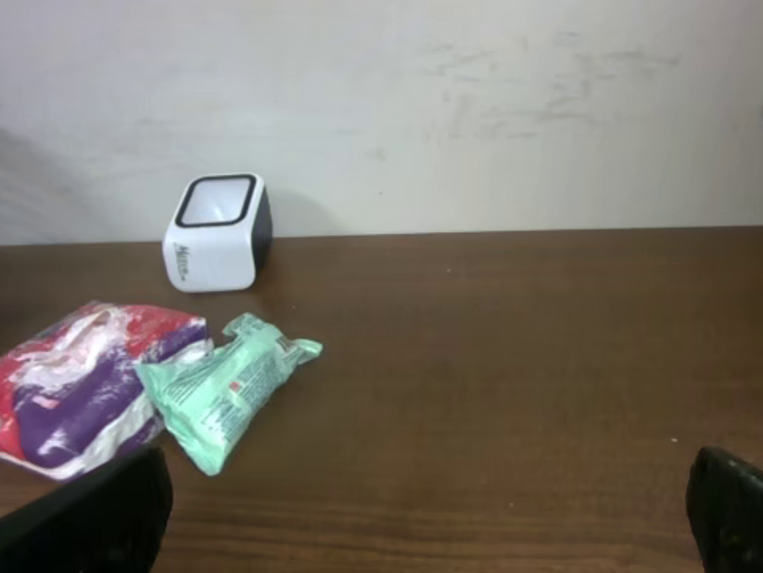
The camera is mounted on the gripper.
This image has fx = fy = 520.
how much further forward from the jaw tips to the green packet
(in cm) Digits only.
19.1
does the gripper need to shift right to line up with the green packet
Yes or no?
no
